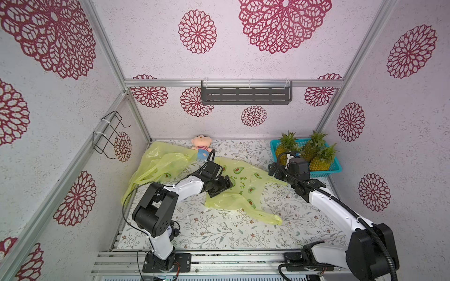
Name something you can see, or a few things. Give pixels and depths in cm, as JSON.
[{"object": "pineapple", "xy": [322, 162], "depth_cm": 95.2}]
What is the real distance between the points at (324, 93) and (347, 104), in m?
0.138
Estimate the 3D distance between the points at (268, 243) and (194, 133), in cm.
82.6
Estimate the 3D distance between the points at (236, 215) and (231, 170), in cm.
24.1
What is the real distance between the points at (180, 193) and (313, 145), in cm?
80.1
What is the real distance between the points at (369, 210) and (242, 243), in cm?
61.4
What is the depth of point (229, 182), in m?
0.860
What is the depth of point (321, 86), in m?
0.988
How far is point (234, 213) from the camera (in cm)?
90.2
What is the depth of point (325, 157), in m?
0.912
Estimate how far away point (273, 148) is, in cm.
105.1
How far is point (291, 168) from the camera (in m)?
0.686
